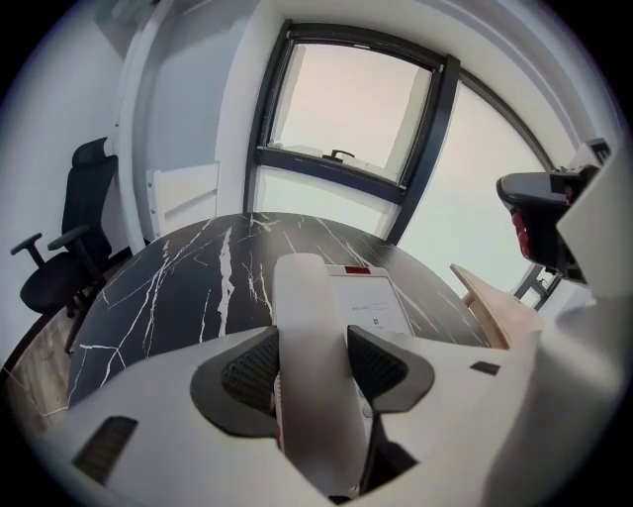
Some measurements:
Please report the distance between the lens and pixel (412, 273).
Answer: Close to 0.376 m.
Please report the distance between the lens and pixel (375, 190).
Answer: Close to 0.744 m.
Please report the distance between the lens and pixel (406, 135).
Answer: Close to 0.602 m.
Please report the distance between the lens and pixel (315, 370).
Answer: Close to 0.078 m.
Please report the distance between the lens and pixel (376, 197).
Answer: Close to 0.792 m.
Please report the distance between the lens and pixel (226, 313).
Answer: Close to 0.171 m.
